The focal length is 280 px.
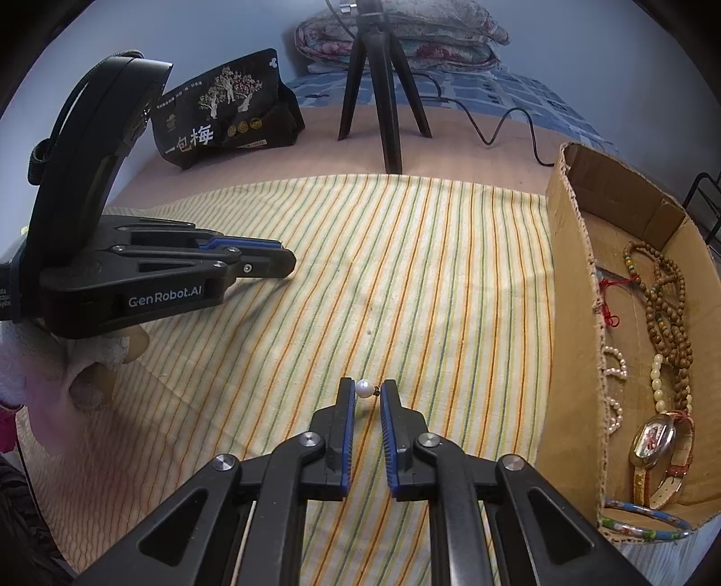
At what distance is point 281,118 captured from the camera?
11.14 inches

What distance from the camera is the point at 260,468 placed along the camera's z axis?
0.066 m

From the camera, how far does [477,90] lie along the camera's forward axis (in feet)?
1.637

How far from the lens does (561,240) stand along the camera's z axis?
0.136 metres

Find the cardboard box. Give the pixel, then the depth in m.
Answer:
[572, 289], 0.107 m

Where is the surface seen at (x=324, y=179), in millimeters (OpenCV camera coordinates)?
(-35, -125, 236)

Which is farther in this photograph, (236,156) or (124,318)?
(236,156)

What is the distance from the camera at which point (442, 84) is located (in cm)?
53.2

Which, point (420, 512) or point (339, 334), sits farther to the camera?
point (339, 334)

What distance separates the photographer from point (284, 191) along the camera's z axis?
0.239 m

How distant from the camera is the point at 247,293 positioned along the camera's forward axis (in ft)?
0.584

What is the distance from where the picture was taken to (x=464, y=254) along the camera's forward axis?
6.89 inches

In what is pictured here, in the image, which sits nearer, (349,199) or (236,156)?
(349,199)

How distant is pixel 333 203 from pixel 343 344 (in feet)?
0.421

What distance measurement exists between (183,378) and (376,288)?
0.453 feet

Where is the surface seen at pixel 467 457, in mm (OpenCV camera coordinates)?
(31, 43, 70)

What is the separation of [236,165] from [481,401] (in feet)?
1.229

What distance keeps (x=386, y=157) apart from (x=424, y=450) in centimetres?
25.8
